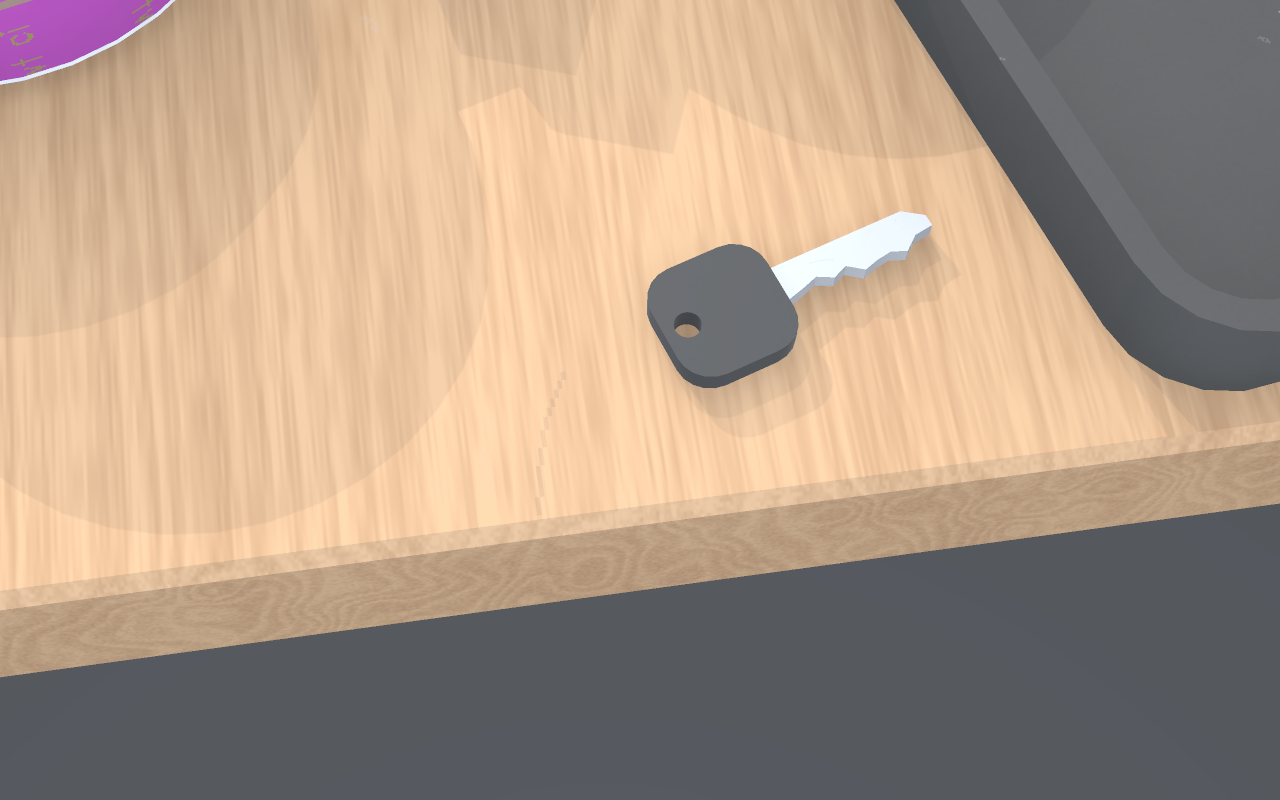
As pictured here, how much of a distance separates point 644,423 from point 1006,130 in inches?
2.71

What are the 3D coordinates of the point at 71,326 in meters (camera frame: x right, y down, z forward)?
(-0.081, -0.010, 0.279)

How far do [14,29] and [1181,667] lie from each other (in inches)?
35.94

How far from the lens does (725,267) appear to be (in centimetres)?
28.1

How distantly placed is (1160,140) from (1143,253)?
3.3 cm

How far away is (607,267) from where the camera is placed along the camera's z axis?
285mm

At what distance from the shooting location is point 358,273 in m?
0.284

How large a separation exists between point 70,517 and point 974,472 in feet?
0.406

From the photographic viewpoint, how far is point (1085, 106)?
0.295 meters

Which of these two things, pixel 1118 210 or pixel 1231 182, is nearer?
pixel 1118 210

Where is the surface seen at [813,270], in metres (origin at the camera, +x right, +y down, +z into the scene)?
(0.025, -0.018, 0.282)

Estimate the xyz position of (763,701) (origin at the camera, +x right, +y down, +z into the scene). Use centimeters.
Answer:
(6.7, 16.4, 107.2)

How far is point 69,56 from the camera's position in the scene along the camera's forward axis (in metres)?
0.292

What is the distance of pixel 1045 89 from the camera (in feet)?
0.912

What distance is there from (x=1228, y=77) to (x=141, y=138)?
6.42 inches

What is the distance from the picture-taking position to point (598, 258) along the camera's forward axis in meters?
0.286

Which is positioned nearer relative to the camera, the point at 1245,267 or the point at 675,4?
the point at 1245,267

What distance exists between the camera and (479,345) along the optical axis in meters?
0.279

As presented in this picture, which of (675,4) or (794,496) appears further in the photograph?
(675,4)

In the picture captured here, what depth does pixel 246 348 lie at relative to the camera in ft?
0.914

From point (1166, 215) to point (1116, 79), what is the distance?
2.4 centimetres
